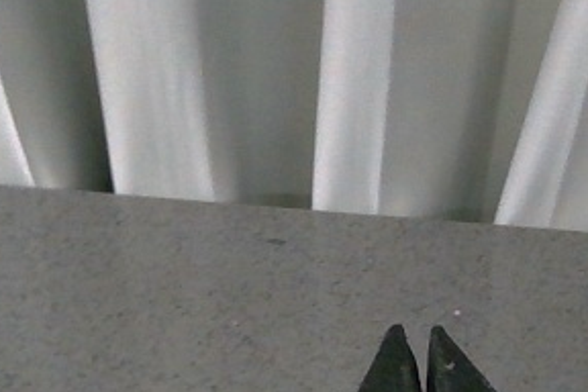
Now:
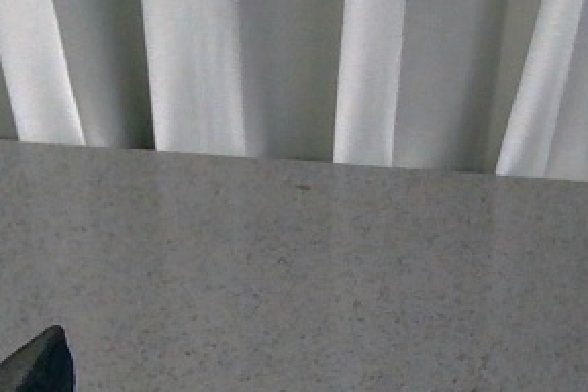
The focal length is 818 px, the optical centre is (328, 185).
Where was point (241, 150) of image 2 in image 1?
[209, 194]
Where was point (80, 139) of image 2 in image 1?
[29, 182]
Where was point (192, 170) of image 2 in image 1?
[153, 219]
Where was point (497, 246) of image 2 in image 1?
[494, 318]
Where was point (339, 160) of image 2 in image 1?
[319, 206]
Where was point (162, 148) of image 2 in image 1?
[120, 191]
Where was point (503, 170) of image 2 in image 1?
[503, 219]
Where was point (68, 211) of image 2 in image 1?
[8, 272]
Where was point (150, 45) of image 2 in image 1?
[100, 81]
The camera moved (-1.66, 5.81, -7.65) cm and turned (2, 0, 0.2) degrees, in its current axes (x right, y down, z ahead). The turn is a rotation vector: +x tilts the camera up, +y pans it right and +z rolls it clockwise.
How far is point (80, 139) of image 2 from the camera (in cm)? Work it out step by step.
In image 1: (29, 182)
Lens distortion: small
With the camera's turn undone = (29, 182) rotated by (-2, 0, -0.2) degrees = (29, 212)
Shift in y = 212 − 139 = 73 px
Pixels from centre = 212 − 185 = 27 px
Depth = (focal length × move down − pixels from centre × move ahead) ÷ shift = (818 × 5.81 − 27 × (-7.65)) ÷ 73 = (4752.58 − (-206.55)) ÷ 73 = 4959.13 ÷ 73 = 67.9 cm
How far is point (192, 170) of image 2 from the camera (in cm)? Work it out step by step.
In image 1: (153, 219)
Lens distortion: small
With the camera's turn undone = (153, 219) rotated by (-2, 0, -0.2) degrees = (153, 248)
Shift in y = 248 − 170 = 78 px
Pixels from centre = 248 − 185 = 63 px
Depth = (focal length × move down − pixels from centre × move ahead) ÷ shift = (818 × 5.81 − 63 × (-7.65)) ÷ 78 = (4752.58 − (-481.95)) ÷ 78 = 5234.53 ÷ 78 = 67.1 cm
